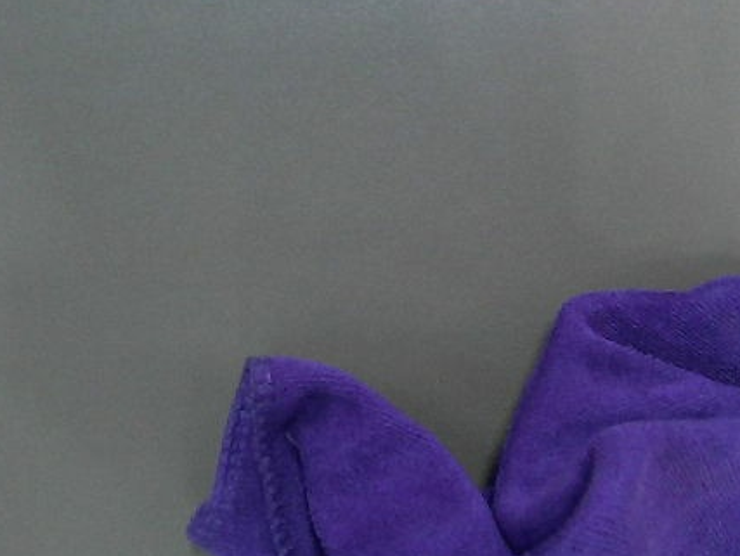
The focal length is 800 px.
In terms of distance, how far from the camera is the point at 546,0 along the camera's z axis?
0.689 ft

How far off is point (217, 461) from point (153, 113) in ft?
0.307

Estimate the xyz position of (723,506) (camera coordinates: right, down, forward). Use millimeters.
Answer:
(81, 53, 182)

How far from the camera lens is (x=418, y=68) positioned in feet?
0.690

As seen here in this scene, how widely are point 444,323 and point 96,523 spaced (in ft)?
0.355

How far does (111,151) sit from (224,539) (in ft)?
0.343

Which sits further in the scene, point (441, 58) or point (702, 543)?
point (441, 58)

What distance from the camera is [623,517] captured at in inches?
6.73

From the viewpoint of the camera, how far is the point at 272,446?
204 millimetres

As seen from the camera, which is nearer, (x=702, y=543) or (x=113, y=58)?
(x=702, y=543)

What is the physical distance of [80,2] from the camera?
207mm

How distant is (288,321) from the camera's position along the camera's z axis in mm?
215

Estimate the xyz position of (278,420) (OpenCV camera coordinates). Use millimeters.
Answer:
(-23, 36, 203)

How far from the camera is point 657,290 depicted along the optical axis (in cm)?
21.7

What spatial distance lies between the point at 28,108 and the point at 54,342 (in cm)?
6.1

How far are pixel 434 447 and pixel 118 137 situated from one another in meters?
0.114

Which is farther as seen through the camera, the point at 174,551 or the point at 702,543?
the point at 174,551

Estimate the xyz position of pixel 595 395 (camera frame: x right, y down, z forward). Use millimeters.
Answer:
(55, 29, 195)

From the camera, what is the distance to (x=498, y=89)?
0.693 feet

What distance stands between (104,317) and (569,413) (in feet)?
0.400

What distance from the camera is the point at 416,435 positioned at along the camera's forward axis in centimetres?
20.2
